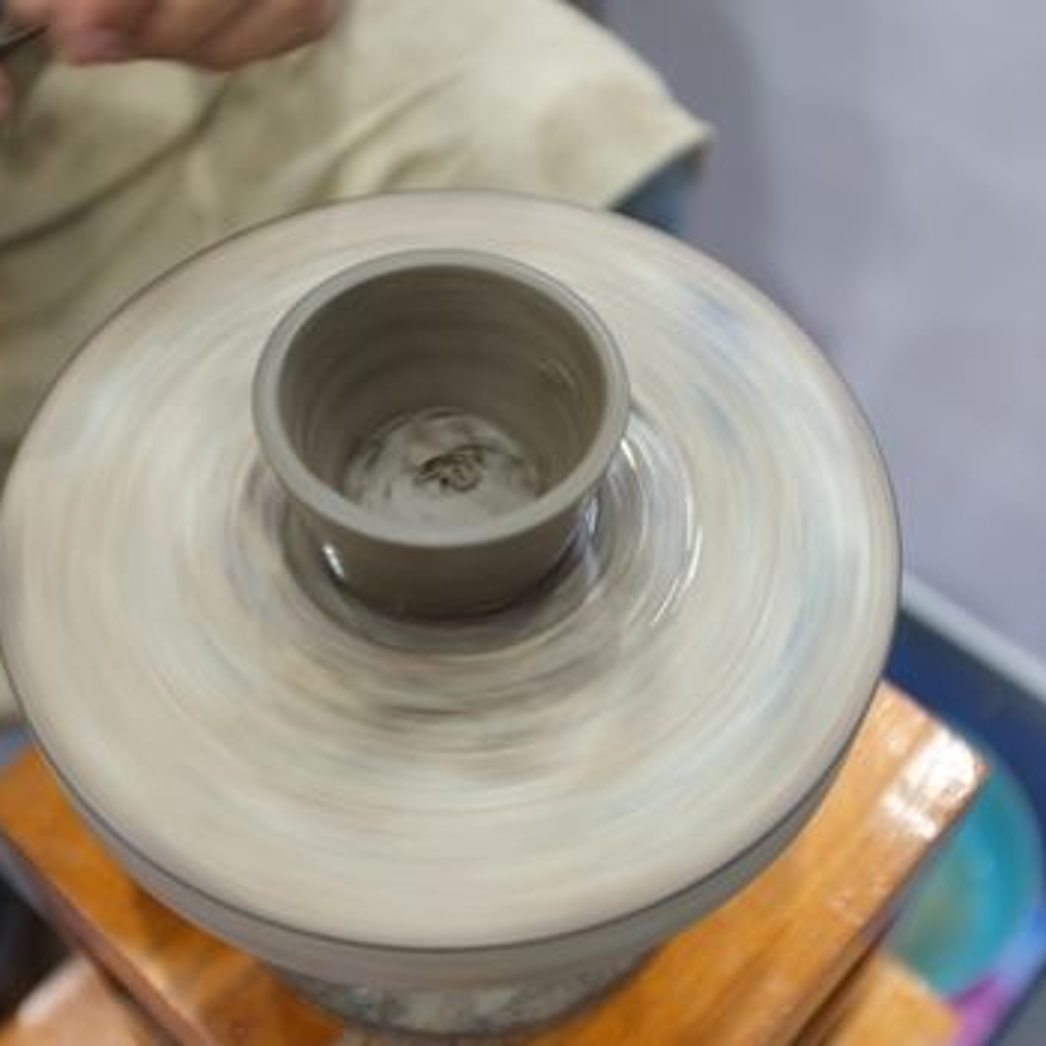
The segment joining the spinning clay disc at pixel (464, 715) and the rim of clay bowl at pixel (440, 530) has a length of 0.053 m.
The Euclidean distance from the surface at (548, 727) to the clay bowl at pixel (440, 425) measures 0.098 m.
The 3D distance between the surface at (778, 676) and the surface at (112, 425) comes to 0.180 m.
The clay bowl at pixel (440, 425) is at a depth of 0.603 m.
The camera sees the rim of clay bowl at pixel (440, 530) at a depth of 0.516 m.
